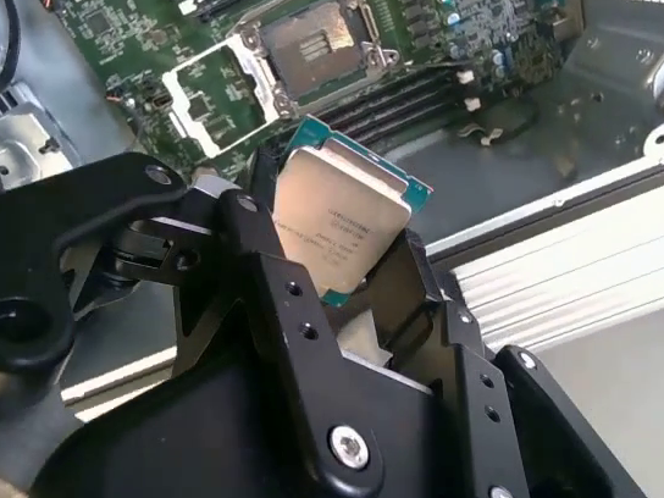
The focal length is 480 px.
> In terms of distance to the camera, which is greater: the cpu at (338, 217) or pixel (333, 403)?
cpu at (338, 217)
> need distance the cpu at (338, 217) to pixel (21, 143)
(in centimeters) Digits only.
21.5
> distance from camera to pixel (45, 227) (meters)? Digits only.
0.075
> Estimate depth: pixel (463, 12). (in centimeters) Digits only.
32.0
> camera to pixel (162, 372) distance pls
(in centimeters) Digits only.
26.6
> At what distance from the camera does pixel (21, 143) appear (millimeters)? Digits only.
259
